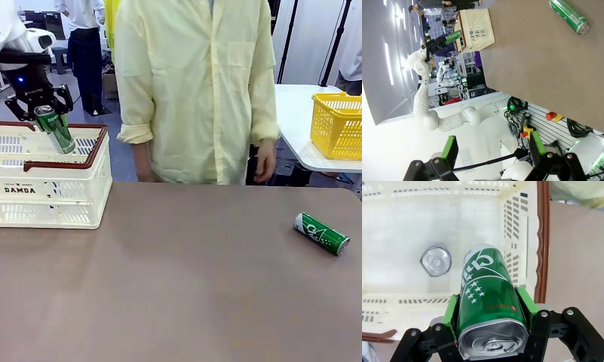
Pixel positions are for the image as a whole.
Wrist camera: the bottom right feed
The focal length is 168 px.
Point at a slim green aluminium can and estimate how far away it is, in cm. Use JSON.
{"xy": [486, 285], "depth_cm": 13.3}
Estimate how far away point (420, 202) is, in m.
0.36
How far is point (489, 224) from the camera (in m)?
0.41
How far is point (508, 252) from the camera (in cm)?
35.7
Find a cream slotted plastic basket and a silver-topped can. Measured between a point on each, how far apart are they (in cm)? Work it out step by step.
Cream slotted plastic basket: at (542, 233), depth ≈ 22.1 cm
Silver-topped can: at (435, 260), depth ≈ 38.7 cm
Offset across the image ≈ 20.0 cm
Depth offset = 38.7 − 22.1 = 16.6 cm
Distance = √(offset across the image² + depth offset²) = √(20.0² + 16.6²) = 26.0 cm
